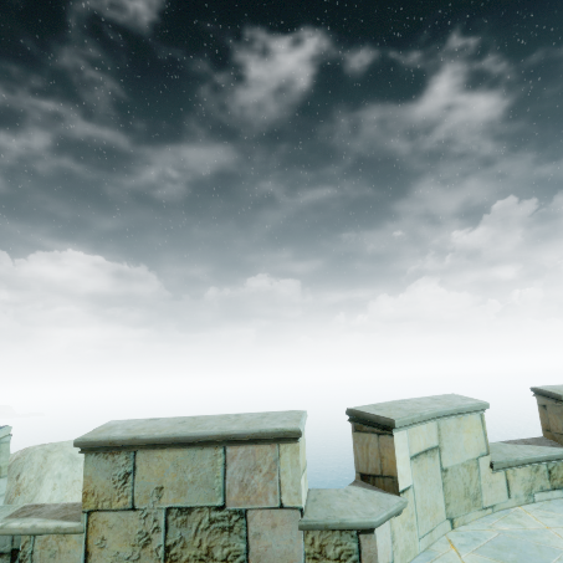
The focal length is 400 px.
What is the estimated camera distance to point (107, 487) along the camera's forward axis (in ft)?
13.2

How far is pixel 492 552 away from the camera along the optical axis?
3999 mm

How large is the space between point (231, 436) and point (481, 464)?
3592 millimetres

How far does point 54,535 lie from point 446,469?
444cm

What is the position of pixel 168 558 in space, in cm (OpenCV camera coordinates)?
(-107, 269, 378)

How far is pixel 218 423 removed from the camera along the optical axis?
13.8ft

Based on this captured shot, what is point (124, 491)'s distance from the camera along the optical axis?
3994 mm

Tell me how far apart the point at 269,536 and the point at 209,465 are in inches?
34.1

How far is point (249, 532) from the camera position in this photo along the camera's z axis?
3714mm

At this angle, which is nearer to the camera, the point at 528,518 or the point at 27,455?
the point at 528,518

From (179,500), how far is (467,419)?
12.5ft

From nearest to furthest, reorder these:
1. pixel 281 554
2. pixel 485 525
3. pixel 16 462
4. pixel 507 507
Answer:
pixel 281 554
pixel 485 525
pixel 507 507
pixel 16 462

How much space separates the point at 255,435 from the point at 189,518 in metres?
1.03

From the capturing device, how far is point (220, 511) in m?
3.80

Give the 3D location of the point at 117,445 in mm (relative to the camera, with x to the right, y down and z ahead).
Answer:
(-1647, 1698, 4061)

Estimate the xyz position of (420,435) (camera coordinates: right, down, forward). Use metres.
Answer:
(1.68, 1.88, 4.60)

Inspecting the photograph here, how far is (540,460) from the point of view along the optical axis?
545 cm

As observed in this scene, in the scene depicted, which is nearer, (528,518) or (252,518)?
(252,518)

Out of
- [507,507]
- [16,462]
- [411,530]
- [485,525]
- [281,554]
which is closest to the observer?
[281,554]

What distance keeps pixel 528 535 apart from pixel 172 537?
13.0ft

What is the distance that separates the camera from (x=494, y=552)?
13.1 feet

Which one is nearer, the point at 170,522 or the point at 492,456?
the point at 170,522

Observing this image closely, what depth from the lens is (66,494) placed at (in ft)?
105
